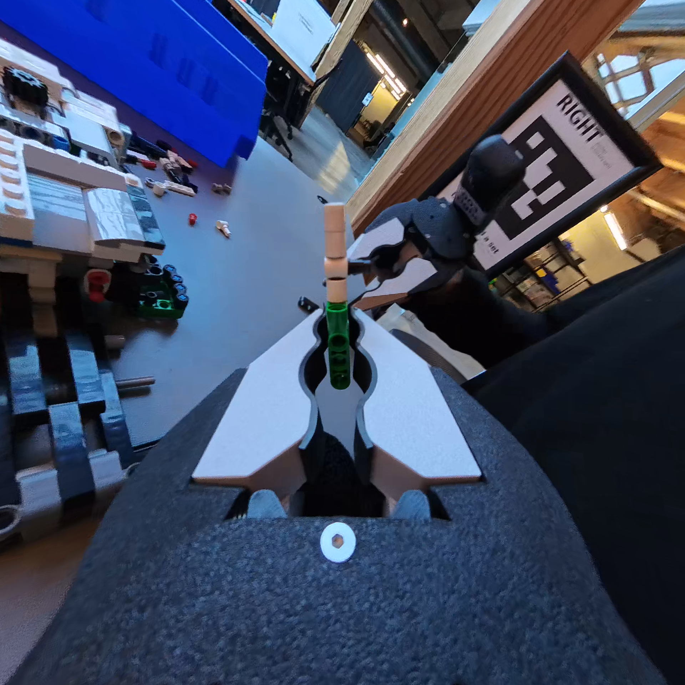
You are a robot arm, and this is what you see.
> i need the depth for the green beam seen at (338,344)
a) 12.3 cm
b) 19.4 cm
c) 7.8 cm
a
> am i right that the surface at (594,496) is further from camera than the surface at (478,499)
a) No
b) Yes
b
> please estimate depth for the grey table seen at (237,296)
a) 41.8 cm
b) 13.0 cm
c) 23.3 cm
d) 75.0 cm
c
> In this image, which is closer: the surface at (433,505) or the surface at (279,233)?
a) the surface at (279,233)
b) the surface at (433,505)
b
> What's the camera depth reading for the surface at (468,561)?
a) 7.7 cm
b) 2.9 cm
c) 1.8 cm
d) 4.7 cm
d
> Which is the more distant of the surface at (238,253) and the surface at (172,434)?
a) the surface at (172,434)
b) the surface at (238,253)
b
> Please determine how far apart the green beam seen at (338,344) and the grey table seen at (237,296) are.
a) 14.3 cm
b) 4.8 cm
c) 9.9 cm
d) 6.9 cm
a
